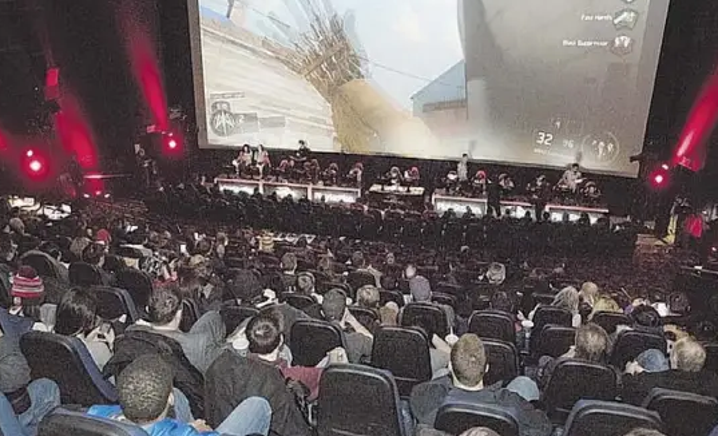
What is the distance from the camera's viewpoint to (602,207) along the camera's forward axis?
13.3m

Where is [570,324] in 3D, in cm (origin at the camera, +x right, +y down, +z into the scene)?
(189, 95, 662)

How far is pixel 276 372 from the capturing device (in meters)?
3.80

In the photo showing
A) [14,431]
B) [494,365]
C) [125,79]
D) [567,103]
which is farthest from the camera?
[125,79]

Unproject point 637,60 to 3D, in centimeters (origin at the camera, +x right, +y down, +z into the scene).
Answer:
(477, -270, 1276)

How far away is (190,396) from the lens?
442 centimetres

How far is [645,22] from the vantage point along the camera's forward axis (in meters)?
12.4

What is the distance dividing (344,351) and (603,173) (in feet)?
32.7

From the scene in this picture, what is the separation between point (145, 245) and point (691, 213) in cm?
927

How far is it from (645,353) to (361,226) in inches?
318

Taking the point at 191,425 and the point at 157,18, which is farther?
the point at 157,18

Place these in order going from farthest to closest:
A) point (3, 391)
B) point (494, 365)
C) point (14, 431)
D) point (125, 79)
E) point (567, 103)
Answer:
point (125, 79)
point (567, 103)
point (494, 365)
point (3, 391)
point (14, 431)

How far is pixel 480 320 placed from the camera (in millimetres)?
6157

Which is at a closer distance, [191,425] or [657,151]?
[191,425]

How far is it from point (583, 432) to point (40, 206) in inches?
466

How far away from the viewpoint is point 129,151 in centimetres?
1595

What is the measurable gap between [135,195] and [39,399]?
476 inches

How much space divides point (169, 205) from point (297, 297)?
27.1 ft

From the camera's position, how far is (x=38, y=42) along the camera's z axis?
1396 centimetres

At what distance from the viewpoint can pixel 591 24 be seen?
41.6 ft

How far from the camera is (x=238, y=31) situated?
1469 cm

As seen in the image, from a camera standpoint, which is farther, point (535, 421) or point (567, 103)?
point (567, 103)

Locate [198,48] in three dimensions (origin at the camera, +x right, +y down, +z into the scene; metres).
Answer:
(-3.39, -3.57, 15.22)
